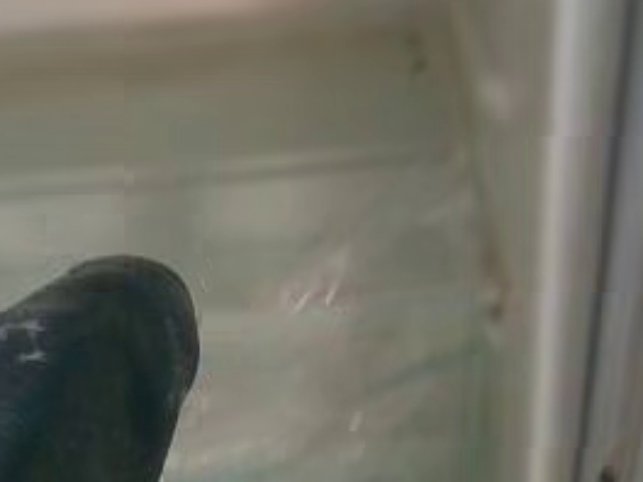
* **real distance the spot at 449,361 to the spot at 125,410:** 428 millimetres
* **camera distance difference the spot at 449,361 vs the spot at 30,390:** 429 millimetres
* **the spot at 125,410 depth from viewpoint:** 83 millimetres
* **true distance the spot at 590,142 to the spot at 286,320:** 210 millimetres
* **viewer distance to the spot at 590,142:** 308 millimetres
